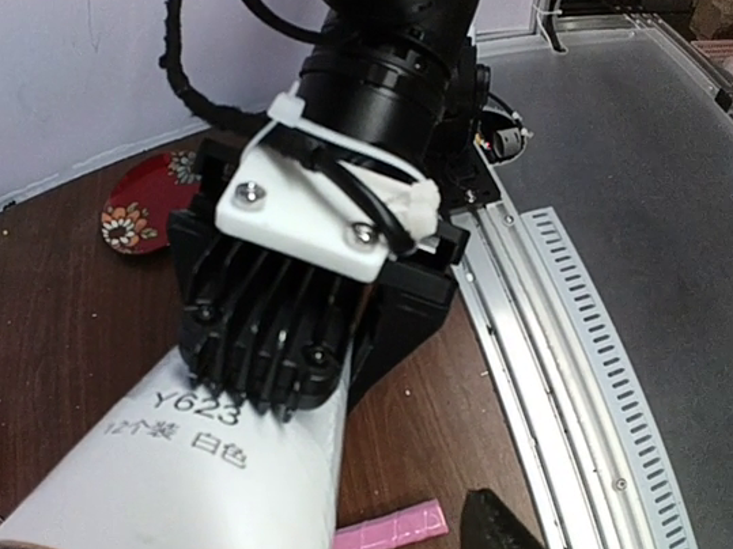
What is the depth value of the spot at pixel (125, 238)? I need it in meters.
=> approximately 0.489 meters
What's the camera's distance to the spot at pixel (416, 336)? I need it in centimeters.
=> approximately 16.3 centimeters
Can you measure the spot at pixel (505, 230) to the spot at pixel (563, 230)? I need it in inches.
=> approximately 2.5 inches
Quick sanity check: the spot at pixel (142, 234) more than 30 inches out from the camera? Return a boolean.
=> false
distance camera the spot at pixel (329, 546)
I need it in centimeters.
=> approximately 8.0 centimeters
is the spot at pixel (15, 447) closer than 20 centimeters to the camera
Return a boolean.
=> false
